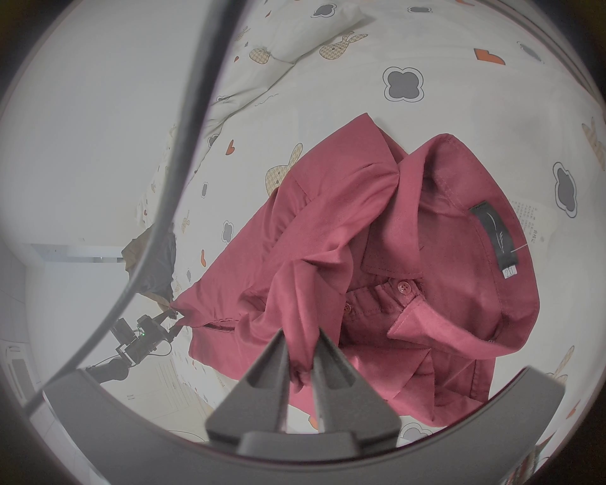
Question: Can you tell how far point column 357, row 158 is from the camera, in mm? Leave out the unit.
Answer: 119

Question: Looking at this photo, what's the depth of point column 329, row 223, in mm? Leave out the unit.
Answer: 129

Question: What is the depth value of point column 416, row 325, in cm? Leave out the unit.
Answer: 9.5

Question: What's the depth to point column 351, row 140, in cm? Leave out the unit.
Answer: 12.3

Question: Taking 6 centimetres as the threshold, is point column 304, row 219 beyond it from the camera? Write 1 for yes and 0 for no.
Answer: 1

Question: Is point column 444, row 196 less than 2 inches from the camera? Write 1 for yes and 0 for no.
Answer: 0

